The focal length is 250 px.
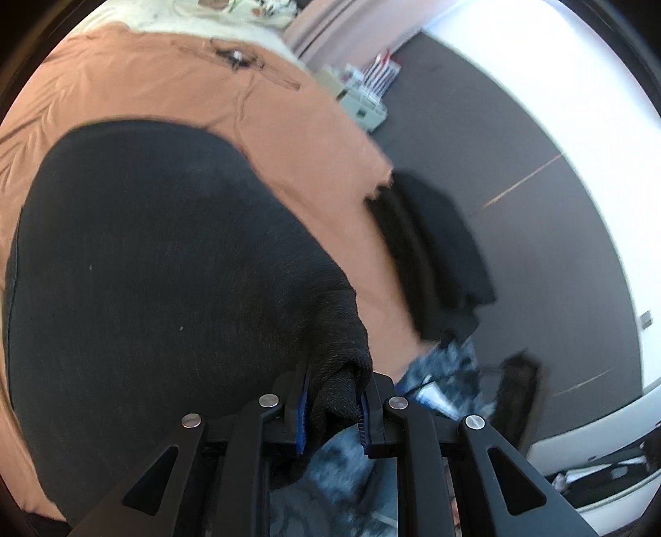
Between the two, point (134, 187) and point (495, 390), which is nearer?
point (134, 187)

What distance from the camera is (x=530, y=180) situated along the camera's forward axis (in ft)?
2.932

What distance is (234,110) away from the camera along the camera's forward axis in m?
0.341

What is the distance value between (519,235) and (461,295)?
101.7 cm

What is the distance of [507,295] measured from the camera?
3.603 ft

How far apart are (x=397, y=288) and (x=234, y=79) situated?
0.533 metres

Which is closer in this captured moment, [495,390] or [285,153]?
[285,153]

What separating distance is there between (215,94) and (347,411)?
49.3cm

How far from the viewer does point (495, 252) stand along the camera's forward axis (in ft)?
3.635

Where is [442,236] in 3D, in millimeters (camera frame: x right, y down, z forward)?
(188, -82, 392)

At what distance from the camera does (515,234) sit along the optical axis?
1.013 m

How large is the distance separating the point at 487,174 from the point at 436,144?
0.337m

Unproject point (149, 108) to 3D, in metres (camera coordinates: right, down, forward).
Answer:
(-0.268, -0.262, 0.229)

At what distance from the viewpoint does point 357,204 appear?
0.443 metres

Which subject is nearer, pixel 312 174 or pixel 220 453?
pixel 220 453

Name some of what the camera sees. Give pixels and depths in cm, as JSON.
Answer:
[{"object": "black pants", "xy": [156, 269], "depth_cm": 15.7}]

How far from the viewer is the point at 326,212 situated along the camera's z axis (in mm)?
388

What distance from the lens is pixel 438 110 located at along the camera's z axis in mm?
1107
